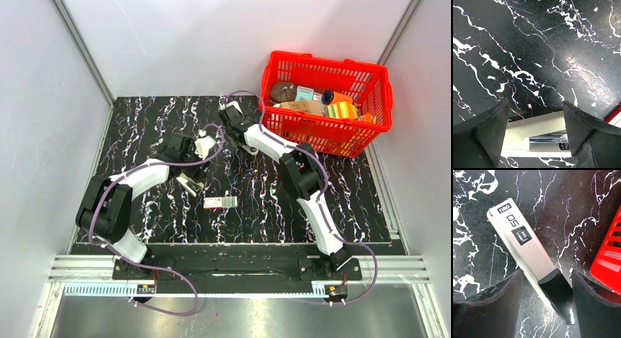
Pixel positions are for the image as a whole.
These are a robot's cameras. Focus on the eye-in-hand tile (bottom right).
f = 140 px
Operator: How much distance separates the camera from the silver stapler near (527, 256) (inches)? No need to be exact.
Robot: 5 in
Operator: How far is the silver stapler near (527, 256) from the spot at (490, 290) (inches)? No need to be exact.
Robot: 2 in
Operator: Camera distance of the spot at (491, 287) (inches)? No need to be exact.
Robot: 4 in
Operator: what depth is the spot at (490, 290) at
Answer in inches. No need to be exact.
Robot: 4 in
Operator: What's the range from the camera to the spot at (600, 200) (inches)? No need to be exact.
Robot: 8 in
